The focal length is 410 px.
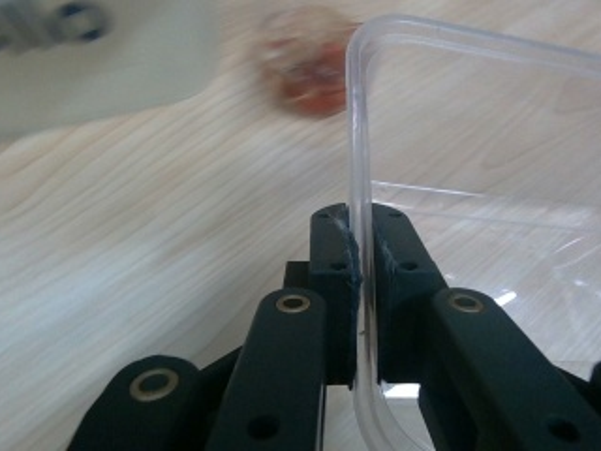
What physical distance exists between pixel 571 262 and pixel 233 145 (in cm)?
15.3

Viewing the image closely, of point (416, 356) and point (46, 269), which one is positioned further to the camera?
point (46, 269)

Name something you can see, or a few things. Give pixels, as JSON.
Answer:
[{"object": "wall", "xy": [355, 141]}]

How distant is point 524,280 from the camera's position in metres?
0.16

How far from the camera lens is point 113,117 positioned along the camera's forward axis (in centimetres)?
17.5

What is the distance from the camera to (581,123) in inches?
7.74

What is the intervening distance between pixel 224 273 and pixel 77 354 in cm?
5.5

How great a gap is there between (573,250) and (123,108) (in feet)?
0.66

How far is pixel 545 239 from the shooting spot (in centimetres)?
17.2

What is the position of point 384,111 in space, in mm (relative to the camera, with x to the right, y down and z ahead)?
(40, -54, 190)

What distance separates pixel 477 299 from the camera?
74 millimetres

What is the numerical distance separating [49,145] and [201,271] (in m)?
0.08

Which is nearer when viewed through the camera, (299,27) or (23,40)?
(23,40)

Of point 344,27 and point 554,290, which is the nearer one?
point 554,290

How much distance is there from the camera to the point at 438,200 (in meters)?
0.17

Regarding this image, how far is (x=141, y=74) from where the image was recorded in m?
0.16

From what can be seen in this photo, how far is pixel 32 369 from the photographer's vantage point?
0.14 meters

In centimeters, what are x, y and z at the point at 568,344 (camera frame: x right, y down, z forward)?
(10.4, 4.6, 15.3)
